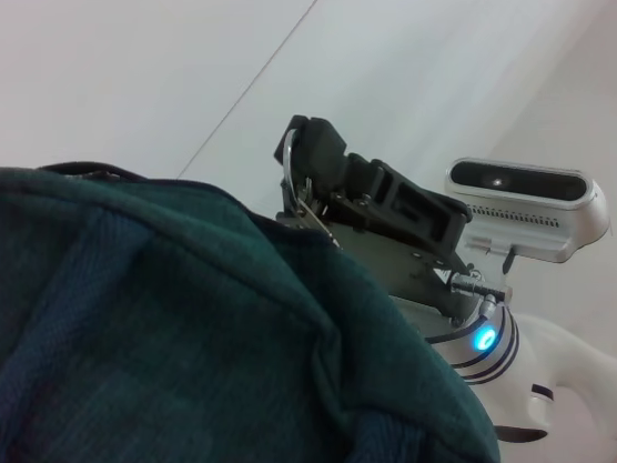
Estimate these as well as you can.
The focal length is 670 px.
### I want to know how far the surface at <221, 36> is from the camera. In m, please. No need to be exact.
0.62

### Does the camera see the surface at <604, 174> at a greater distance than the surface at <110, 56>?
yes

### Using depth, how far is the surface at <461, 16> from the surface at <28, 100>? In m, please. No need to be exact.
0.71

### What is the range offset of the surface at <461, 16> behind the surface at <113, 132>? In m, please. No need to be exact.
0.42

### What's the depth to the surface at <28, 100>? In m, please. No need to be exact.
0.50

